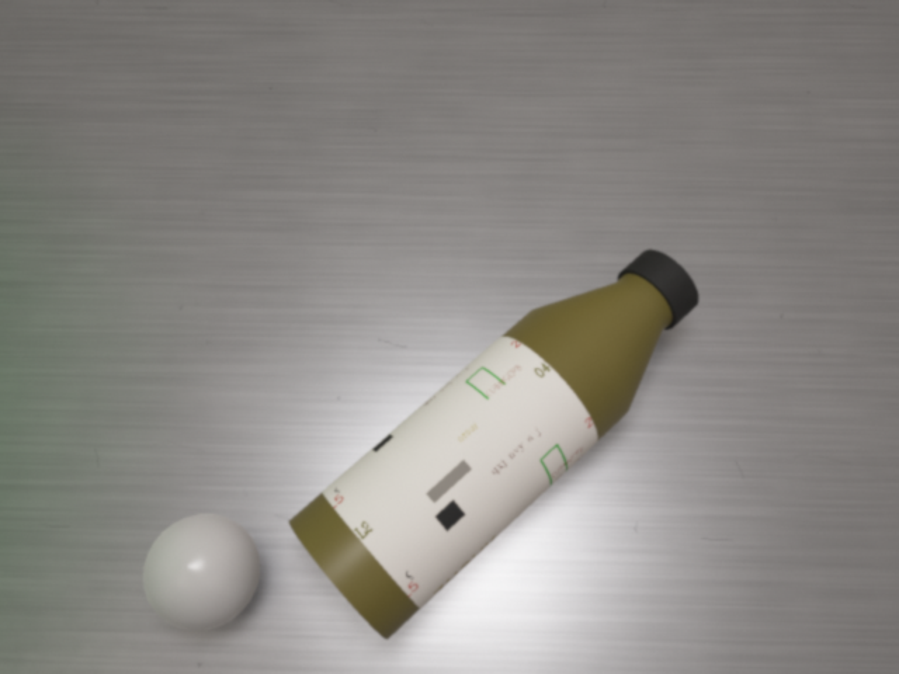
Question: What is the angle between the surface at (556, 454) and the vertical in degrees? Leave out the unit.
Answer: 36

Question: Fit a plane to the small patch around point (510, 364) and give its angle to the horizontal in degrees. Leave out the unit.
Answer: 27

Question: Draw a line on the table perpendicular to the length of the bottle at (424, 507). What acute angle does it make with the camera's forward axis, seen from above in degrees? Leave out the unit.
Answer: 42

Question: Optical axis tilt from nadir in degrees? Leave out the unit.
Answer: 21

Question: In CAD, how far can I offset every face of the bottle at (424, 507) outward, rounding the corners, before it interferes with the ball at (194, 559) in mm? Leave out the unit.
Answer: 16

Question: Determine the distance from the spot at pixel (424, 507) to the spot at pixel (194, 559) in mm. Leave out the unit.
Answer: 80

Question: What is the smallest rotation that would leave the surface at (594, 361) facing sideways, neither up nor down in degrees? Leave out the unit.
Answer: 73

